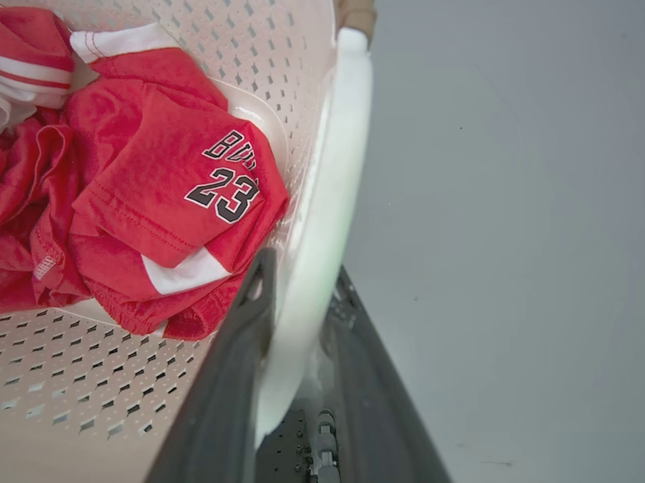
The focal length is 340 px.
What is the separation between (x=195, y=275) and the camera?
0.697 feet

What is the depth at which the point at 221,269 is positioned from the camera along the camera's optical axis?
0.708 feet

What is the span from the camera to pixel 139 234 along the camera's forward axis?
19.9cm

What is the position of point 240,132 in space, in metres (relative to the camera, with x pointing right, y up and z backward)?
(-0.058, 0.077, -0.233)

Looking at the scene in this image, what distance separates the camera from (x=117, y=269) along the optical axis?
0.673ft

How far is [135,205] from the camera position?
20.0cm

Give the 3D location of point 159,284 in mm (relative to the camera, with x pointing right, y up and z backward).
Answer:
(-105, -28, -208)

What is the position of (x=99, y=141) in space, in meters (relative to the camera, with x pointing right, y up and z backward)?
(-0.149, 0.067, -0.210)

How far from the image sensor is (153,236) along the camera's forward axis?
20.0 cm

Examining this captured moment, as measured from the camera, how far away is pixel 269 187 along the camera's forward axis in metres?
0.226

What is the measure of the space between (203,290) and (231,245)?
37mm

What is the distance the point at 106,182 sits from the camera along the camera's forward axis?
0.637 feet

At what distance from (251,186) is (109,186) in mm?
88

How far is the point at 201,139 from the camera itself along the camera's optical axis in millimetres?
221

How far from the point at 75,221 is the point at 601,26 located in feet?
1.866
